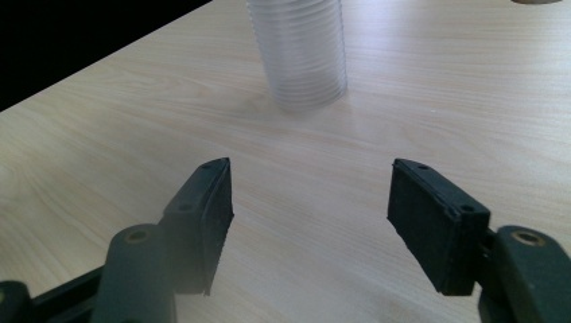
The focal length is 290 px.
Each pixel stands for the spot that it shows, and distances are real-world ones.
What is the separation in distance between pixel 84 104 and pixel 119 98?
0.049m

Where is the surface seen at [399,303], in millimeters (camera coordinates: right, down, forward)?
(49, 61, 125)

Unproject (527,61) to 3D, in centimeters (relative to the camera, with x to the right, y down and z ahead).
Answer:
(19.3, -8.0, 23.2)

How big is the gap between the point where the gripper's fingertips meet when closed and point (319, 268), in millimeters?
57

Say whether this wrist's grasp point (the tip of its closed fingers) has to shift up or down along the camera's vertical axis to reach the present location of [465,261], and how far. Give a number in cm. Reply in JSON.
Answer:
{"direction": "down", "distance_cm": 1.8}

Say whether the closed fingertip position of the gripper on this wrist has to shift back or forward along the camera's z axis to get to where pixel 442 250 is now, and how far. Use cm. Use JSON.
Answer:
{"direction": "back", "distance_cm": 3.9}

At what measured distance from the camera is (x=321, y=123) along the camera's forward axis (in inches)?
9.02

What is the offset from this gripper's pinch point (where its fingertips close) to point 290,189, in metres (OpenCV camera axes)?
(-0.006, 0.011, 0.073)

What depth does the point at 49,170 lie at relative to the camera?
260 millimetres

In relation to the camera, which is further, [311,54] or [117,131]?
[117,131]

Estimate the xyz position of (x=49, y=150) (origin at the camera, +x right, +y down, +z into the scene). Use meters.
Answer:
(-0.234, -0.011, 0.288)

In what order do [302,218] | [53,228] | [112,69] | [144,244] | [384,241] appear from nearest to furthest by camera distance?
1. [144,244]
2. [384,241]
3. [302,218]
4. [53,228]
5. [112,69]

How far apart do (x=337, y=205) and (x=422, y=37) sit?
0.755 ft

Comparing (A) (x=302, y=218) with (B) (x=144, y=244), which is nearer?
(B) (x=144, y=244)

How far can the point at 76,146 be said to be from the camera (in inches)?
11.11

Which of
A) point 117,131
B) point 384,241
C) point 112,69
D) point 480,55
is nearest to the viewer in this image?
point 384,241

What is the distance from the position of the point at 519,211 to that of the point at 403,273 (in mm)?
67

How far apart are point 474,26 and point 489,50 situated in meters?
0.055

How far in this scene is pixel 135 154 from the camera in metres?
0.251

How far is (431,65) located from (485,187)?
0.467 ft

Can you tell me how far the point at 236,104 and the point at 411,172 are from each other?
214 mm

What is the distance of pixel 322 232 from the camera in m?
0.158

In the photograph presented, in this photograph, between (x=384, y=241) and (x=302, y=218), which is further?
(x=302, y=218)

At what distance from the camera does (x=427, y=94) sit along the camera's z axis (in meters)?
0.227

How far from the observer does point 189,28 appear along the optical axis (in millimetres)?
490

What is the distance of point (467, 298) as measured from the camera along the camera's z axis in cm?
12.0

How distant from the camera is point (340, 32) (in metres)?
0.222
